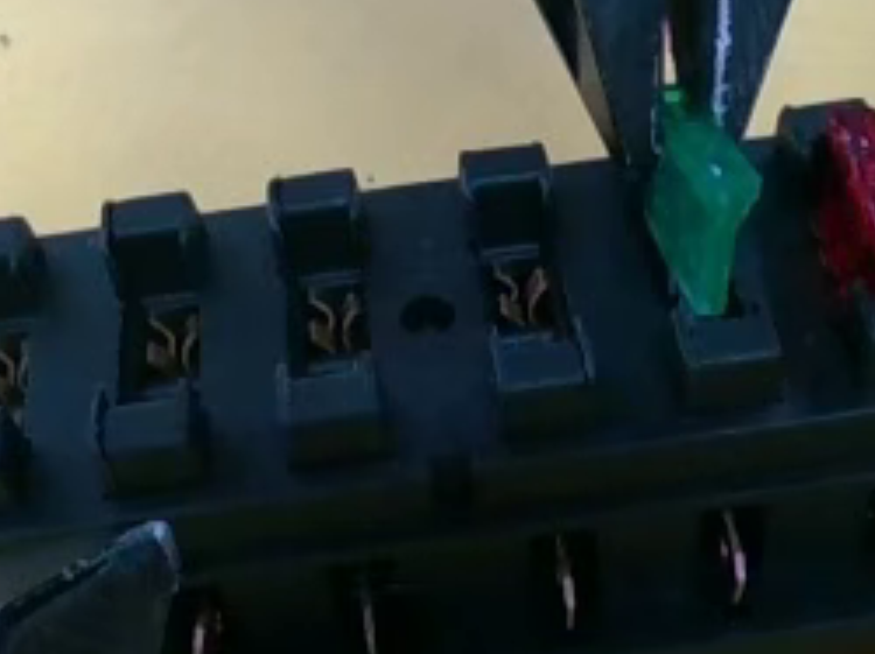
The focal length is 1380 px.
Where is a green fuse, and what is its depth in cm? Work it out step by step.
Location: (694, 204)
Opposite edges: (689, 311), (713, 117)
Span in pixels = √((713 - 689)² + (311 - 117)²) = 195 px
True span ≈ 1.6 cm
Distance from the camera = focal length · true span / span in pixels = 1380 · 1.6 / 195 = 11.3 cm
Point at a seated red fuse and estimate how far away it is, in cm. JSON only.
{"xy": [862, 201], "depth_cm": 11.3}
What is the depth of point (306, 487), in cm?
11.0
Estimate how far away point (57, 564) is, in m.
0.08
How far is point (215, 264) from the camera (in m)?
0.13
